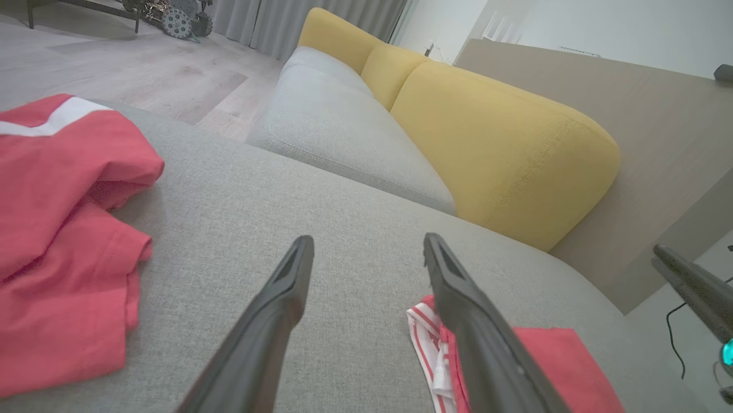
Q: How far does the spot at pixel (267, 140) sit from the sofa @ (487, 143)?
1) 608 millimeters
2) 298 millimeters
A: 1
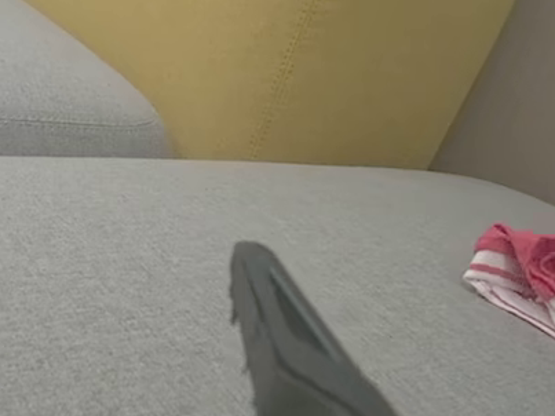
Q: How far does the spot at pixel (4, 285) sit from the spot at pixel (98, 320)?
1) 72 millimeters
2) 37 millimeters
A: 2
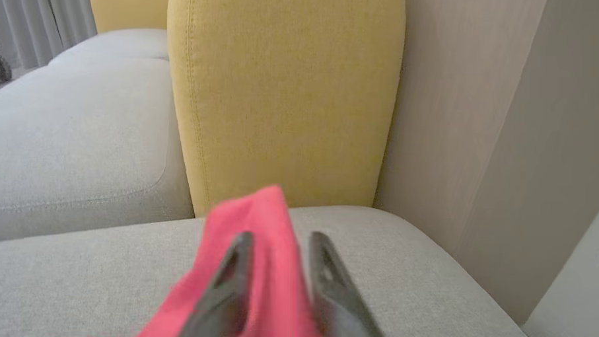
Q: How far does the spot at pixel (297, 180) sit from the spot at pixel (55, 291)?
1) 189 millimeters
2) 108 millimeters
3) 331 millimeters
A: 3
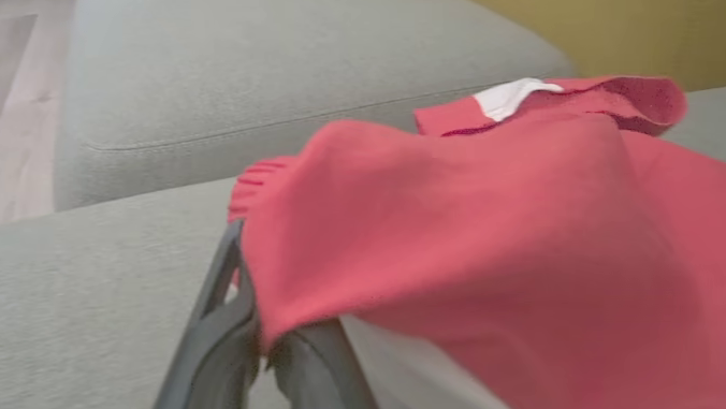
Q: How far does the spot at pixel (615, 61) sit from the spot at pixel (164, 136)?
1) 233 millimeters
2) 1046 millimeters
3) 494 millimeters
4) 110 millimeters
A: 3
